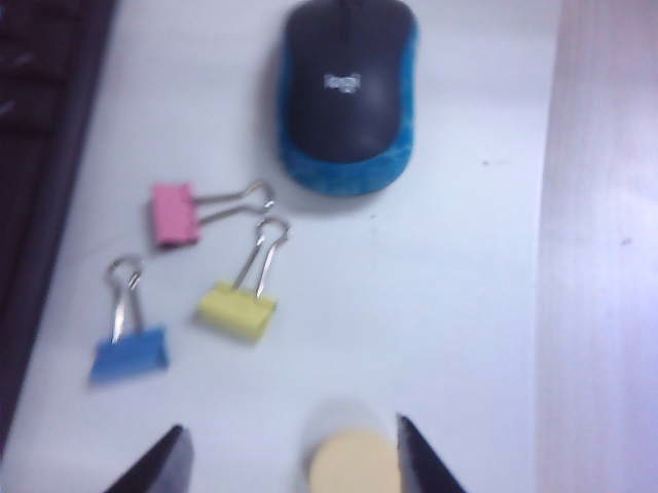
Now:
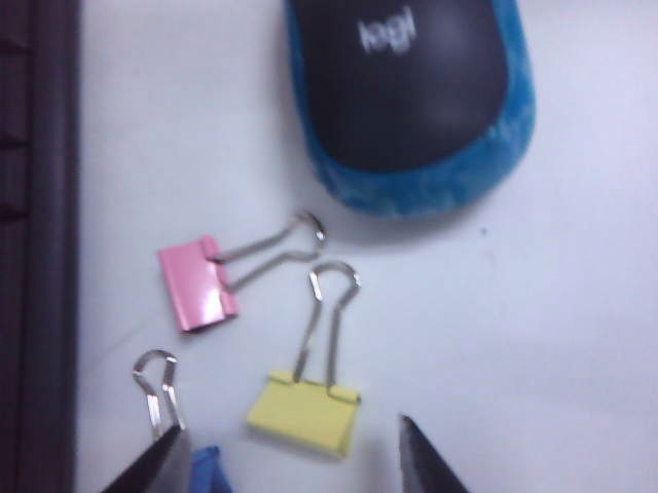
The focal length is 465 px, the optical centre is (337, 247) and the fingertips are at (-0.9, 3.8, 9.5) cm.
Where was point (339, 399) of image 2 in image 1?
[261, 305]
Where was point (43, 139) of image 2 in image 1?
[75, 84]
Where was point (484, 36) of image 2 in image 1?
[392, 101]
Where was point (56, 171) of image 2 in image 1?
[78, 109]
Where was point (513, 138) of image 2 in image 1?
[397, 159]
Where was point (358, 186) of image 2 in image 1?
[307, 166]
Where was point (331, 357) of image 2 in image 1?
[261, 279]
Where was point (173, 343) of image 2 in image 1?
[143, 255]
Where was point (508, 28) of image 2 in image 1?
[405, 100]
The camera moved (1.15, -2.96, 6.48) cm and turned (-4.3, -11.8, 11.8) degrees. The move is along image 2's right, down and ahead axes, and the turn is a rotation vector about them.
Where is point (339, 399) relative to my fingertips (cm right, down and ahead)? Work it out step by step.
Same point in image 1: (261, 305)
Lens distortion: small
With the camera's turn undone = (261, 305) rotated by (4.3, 11.8, -11.8) degrees = (367, 274)
Parallax in y = 274 - 399 = -125 px
Pixels from centre = 274 - 247 = 27 px
Depth = (focal length · move down - pixels from centre · move ahead) / parallax = (465 · (-2.96) - 27 · 6.48) / (-125) = (-1376.4 - 174.96) / (-125) = -1551.36 / (-125) = 12.4 cm
Right of the camera = (x - centre x) · depth / focal length = (339 - 337) · 12.4 / 465 = 0.1 cm
Down from the camera = (y - centre y) · depth / focal length = (399 - 247) · 12.4 / 465 = 4.1 cm
Offset = (right, down, depth) - fingertips = (0.1, 4.1, 12.4) - (-0.9, 3.8, 9.5) = (1.0, 0.3, 2.9) cm
Would the fingertips close on that exact spot? no
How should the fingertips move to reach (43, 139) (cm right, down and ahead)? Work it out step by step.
Same point in image 1: (75, 84)
Lens distortion: small
With the camera's turn undone = (75, 84) rotated by (4.3, 11.8, -11.8) degrees = (156, 106)
Parallax in x = 156 - 43 = 113 px
Pixels from centre = 156 - 337 = -181 px
Depth = (focal length · move right - pixels from centre · move ahead) / parallax = (465 · 1.15 - (-181) · 6.48) / 113 = (534.75 - (-1172.88)) / 113 = 1707.63 / 113 = 15.1 cm
Right of the camera = (x - centre x) · depth / focal length = (43 - 337) · 15.1 / 465 = -9.5 cm
Down from the camera = (y - centre y) · depth / focal length = (139 - 247) · 15.1 / 465 = -3.5 cm
Offset = (right, down, depth) - fingertips = (-9.5, -3.5, 15.1) - (-0.9, 3.8, 9.5) = (-8.6, -7.3, 5.6) cm
Would the fingertips close on that exact spot? no
